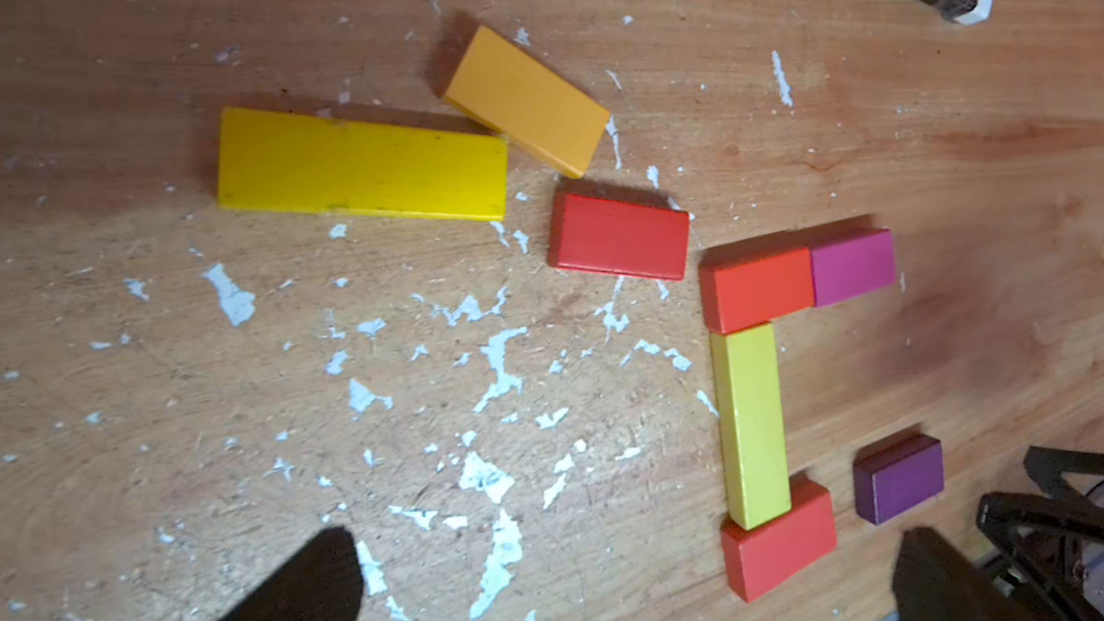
Can you tell whether the long yellow block located at (745, 353) is broader than 1.4 cm?
Yes
Check the length of the long yellow block located at (745, 353).
The estimate for the length of the long yellow block located at (745, 353) is 9 cm.
Give me the direct distance from the orange block located at (767, 552) to the long yellow block located at (745, 353).
A straight line from the orange block located at (767, 552) to the long yellow block located at (745, 353) would be 9 cm long.
